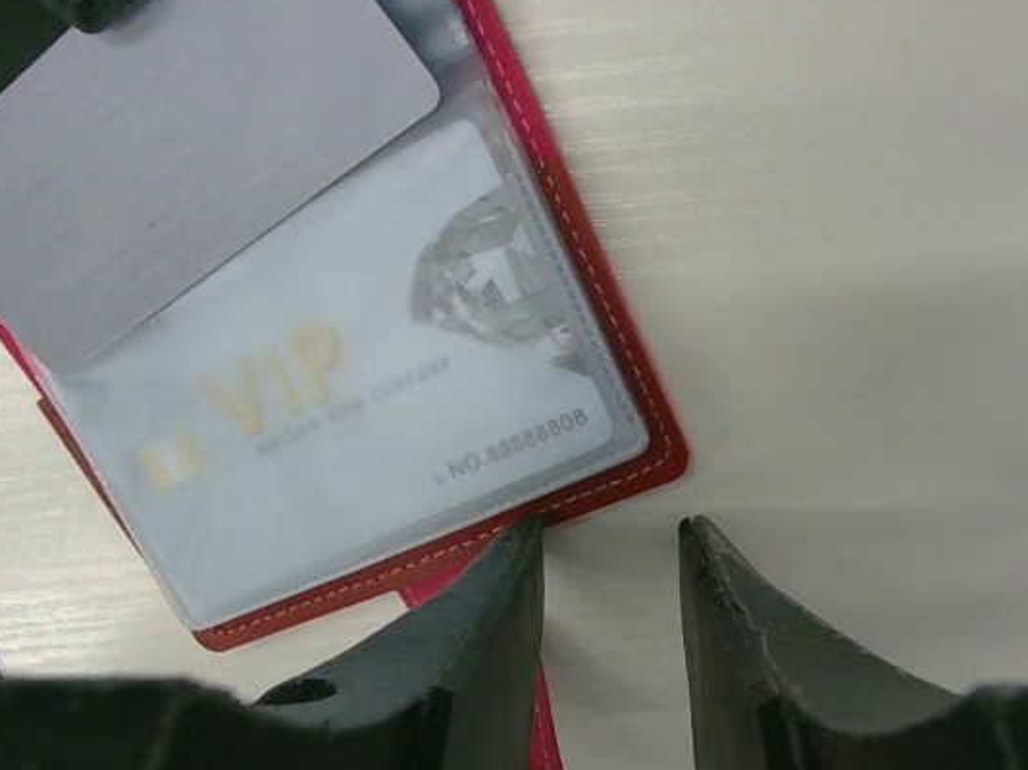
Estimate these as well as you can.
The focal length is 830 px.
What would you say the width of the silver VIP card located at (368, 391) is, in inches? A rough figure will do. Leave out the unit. 2
